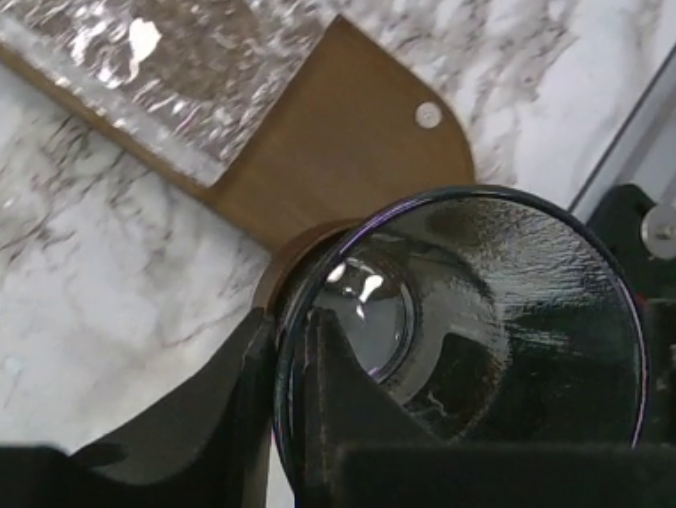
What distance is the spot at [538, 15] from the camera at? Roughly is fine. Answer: That's 36cm.
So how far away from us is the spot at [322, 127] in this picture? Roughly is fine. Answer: Depth: 29cm.
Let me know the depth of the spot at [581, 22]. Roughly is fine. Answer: I'd estimate 37cm.
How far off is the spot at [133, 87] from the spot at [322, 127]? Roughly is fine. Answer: That's roughly 11cm.
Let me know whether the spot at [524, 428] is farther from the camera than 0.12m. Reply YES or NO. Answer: YES.
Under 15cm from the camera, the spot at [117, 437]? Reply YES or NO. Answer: YES.
